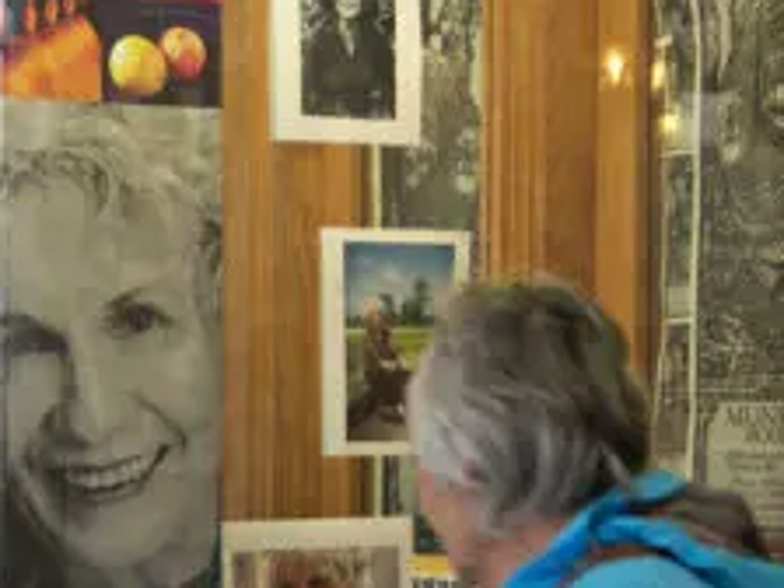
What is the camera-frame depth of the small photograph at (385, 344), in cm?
313.7
